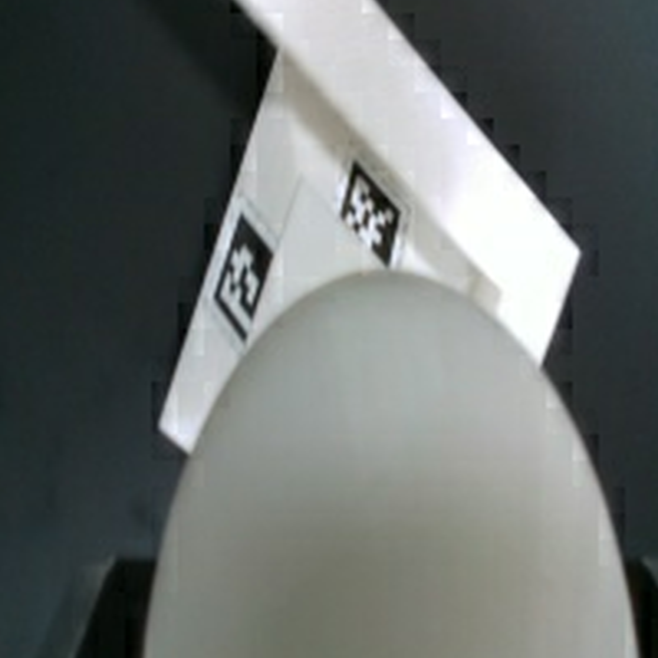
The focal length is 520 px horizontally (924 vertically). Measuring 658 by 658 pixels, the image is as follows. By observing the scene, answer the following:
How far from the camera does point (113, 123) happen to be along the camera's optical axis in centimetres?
18.1

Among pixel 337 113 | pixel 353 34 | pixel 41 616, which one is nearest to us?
pixel 353 34

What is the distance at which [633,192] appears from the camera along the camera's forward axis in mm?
202

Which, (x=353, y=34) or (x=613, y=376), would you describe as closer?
(x=353, y=34)

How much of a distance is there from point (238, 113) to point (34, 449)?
101mm

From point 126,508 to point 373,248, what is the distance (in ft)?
0.353

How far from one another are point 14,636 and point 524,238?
8.00 inches

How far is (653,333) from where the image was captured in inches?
8.28

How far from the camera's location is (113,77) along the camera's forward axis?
0.179 meters

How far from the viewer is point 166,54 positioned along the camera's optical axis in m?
0.180

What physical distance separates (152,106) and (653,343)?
201 millimetres

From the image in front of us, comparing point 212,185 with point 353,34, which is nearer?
point 353,34

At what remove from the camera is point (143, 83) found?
180mm

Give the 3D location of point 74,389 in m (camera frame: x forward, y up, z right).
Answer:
(0.191, -0.012, -0.092)

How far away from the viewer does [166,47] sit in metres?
0.179

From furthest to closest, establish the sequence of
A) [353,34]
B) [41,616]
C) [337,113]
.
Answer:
[41,616], [337,113], [353,34]

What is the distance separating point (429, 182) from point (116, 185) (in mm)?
108

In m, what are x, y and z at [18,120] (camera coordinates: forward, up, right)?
(0.178, 0.040, -0.105)

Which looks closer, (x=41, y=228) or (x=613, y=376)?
(x=41, y=228)

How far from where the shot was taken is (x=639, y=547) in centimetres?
22.2

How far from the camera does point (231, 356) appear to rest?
0.581 ft

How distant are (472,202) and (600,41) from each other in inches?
2.87

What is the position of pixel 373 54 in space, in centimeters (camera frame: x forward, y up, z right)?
(15.7, 4.7, 1.3)
